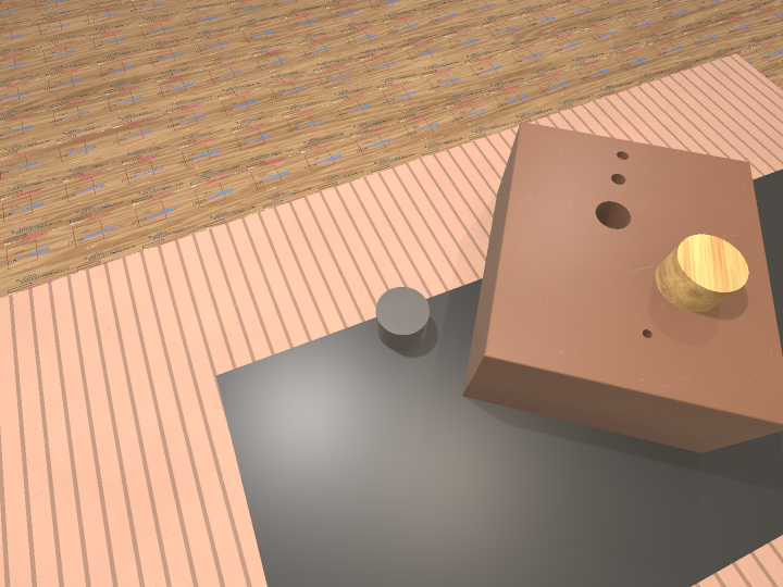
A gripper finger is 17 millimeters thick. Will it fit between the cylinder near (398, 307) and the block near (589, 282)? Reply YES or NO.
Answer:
YES
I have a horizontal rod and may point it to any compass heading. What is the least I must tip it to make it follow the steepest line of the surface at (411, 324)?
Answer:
~0°
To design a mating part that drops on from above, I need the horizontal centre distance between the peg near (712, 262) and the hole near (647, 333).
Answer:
~42 millimeters
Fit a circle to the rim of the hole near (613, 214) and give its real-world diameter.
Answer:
~20 millimeters
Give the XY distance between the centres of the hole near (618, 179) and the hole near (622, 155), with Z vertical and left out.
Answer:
~21 millimeters
